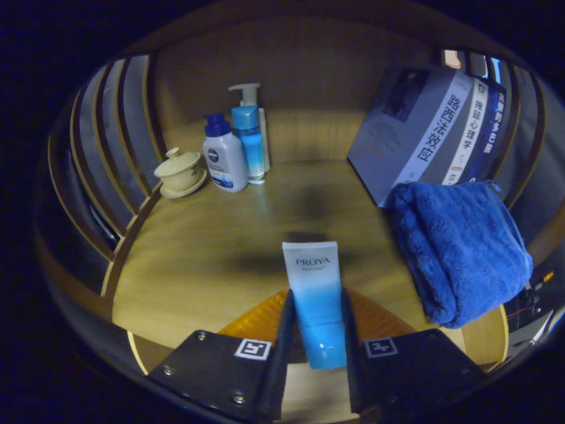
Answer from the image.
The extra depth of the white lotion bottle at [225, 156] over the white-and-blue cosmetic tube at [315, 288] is 0.112 m.
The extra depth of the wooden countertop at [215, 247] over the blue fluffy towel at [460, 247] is 0.110 m.
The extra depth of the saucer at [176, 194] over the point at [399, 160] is 0.090 m.
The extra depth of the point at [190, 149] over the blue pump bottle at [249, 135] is 0.079 m.
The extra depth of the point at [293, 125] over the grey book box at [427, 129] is 0.157 m.
